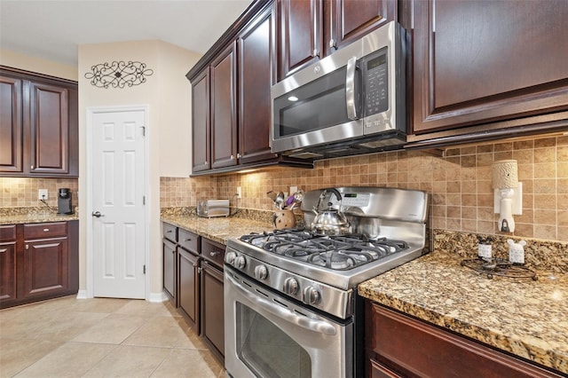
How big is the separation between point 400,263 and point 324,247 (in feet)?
1.08

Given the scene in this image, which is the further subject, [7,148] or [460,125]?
[7,148]

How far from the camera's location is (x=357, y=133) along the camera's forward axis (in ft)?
3.87

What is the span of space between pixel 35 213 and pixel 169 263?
1.92 m

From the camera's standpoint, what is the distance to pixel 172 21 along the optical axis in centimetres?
260

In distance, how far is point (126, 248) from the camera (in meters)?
2.94

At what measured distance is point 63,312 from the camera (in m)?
2.62

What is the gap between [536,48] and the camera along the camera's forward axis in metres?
0.77

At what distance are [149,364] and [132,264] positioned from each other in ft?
4.38

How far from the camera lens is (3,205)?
3078 millimetres

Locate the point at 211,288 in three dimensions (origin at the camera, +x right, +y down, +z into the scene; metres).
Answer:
(-0.48, 0.66, 1.83)

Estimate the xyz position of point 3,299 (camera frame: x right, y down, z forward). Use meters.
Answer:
(-2.71, 1.07, 2.66)

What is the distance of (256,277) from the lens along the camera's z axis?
1.24m

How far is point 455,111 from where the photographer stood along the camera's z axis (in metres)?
0.94

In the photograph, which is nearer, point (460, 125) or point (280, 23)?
point (460, 125)

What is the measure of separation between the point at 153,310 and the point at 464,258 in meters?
2.68

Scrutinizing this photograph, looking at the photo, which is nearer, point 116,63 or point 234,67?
point 234,67

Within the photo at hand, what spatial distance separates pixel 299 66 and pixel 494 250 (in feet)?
4.20

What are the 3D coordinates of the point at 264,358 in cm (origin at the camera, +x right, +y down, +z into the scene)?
(-9, 79, 128)

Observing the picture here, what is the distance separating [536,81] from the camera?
768 millimetres

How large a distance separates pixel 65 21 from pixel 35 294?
2.70 m

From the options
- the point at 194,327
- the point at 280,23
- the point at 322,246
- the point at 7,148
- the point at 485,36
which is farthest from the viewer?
the point at 7,148

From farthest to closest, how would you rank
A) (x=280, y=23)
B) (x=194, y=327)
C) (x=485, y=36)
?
1. (x=194, y=327)
2. (x=280, y=23)
3. (x=485, y=36)
